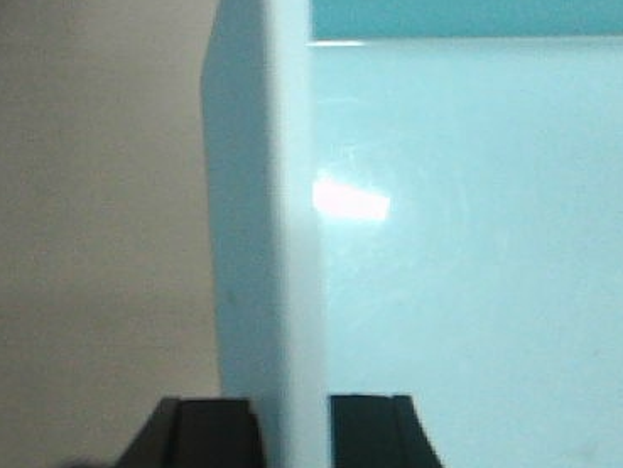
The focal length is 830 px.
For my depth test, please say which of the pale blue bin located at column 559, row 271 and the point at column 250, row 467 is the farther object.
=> The pale blue bin located at column 559, row 271.
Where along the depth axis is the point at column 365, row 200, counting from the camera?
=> Depth: 22.5 cm.
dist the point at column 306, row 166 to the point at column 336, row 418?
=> Straight line: 3.1 cm.
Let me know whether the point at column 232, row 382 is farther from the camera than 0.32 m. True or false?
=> false
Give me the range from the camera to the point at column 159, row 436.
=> It's about 10.6 cm away.
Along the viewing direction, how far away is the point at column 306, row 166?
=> It's 10.2 cm away.
